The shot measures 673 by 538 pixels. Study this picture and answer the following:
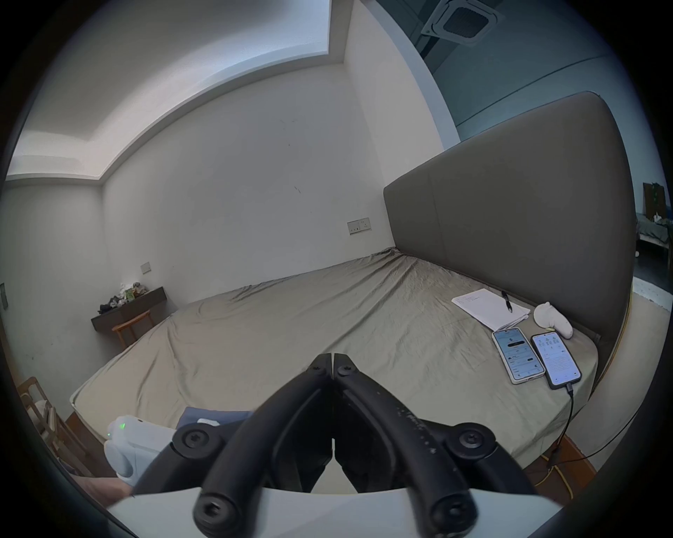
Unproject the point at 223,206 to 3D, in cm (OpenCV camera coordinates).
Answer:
(-92.9, -51.7, 141.2)

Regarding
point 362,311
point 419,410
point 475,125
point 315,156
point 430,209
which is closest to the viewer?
point 419,410

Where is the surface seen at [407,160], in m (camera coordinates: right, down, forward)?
(0.411, -0.630, 0.998)

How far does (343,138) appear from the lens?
4.485 feet

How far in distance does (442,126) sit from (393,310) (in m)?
0.798

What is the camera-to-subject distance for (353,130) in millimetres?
1355

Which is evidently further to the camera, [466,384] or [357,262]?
[357,262]

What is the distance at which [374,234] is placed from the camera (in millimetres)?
1543

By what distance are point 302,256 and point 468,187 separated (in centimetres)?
124.7

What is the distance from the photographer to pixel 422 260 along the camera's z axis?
1069mm

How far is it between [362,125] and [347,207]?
73.0 centimetres

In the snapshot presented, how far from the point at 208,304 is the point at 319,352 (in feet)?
4.059

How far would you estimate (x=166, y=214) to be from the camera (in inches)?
53.79

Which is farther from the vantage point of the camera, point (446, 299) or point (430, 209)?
point (430, 209)

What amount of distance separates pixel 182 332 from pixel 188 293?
88.6cm

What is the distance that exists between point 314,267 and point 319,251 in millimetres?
135

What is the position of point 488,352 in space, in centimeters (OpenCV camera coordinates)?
(32.1, 17.7, 31.7)

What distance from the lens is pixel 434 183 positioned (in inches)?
28.13

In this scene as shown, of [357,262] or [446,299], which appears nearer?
[446,299]

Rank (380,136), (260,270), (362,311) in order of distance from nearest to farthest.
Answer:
(362,311) < (380,136) < (260,270)

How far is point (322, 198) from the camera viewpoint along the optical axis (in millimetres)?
1459

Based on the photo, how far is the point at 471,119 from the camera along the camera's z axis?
146.70 inches

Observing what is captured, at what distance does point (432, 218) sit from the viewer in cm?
83.1
